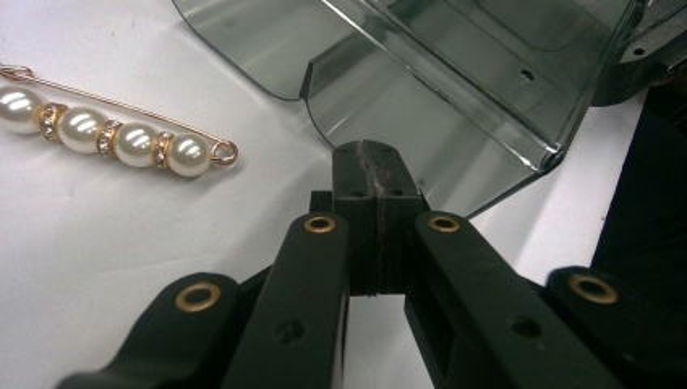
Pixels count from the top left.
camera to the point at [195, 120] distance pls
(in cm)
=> Around 10.7 centimeters.
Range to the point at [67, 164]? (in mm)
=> Around 92 millimeters.
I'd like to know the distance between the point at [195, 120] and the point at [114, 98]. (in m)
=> Around 0.024 meters.
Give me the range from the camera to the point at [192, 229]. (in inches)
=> Around 3.7 inches.
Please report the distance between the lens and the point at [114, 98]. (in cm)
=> Around 10.3 centimeters.
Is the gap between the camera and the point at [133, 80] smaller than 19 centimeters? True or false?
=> True.
